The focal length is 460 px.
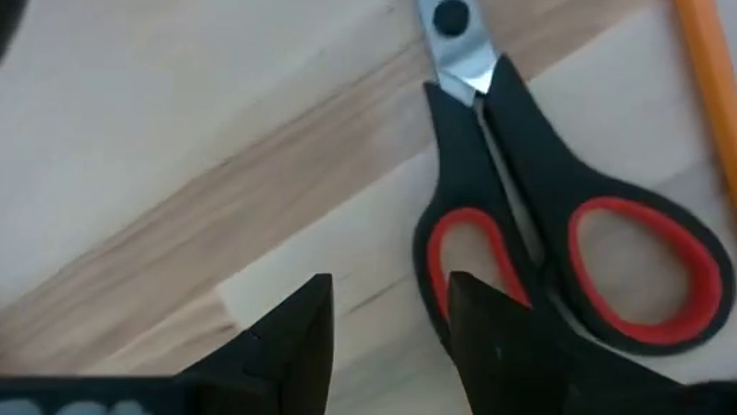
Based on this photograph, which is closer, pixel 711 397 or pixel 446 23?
pixel 711 397

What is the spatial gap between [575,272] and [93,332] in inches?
6.19

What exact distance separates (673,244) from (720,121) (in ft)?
0.11

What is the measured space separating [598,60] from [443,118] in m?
0.04

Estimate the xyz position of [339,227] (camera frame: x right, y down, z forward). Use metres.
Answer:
(-0.009, 0.006, 0.140)

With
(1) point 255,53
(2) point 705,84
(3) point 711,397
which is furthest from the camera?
(1) point 255,53

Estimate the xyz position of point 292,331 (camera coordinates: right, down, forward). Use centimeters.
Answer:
(-1.3, 2.0, 7.3)

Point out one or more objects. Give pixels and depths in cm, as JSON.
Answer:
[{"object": "orange pencil", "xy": [722, 98], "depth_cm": 11.9}, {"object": "scissors", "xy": [561, 239], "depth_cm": 12.5}]

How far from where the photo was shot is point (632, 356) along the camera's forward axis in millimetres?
127

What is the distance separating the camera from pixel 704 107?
0.12 meters

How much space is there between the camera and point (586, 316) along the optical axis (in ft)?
0.41

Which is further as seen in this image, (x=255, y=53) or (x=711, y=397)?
(x=255, y=53)

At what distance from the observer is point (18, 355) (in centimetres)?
15.9

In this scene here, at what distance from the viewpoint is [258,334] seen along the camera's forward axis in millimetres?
72

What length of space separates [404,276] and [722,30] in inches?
4.15

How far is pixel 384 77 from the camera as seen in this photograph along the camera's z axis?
0.450 feet

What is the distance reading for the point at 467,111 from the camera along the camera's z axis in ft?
0.42

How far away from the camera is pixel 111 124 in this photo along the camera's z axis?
15.2 cm
